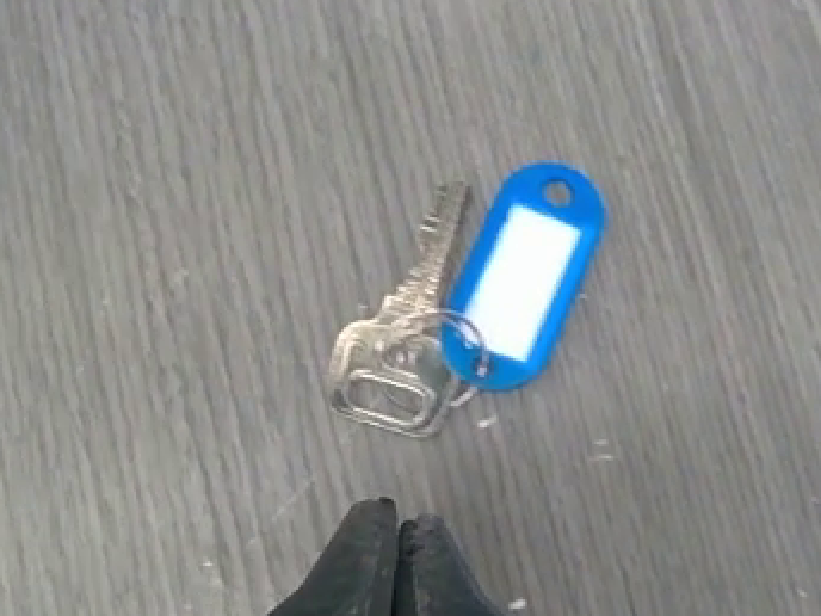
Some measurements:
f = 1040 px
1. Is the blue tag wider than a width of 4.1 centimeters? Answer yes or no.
no
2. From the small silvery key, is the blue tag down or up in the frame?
up
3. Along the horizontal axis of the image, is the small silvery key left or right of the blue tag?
left
